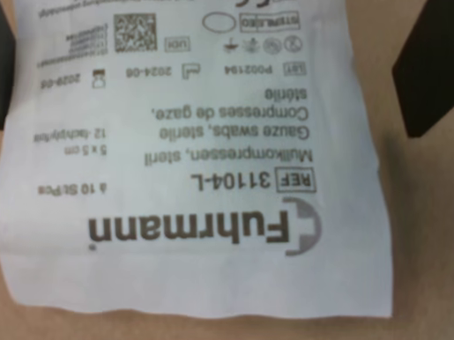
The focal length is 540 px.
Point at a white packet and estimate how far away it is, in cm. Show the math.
Position in the image: (189, 166)
Edges: (8, 117), (366, 117)
Size in pixels = 366 − 8 = 358 px
Actual size ≈ 7.0 cm
Distance = focal length × actual size / size in pixels = 540 × 7.0 / 358 = 10.6 cm
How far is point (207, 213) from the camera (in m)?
0.10
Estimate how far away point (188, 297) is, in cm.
9.8
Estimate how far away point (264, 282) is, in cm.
9.6
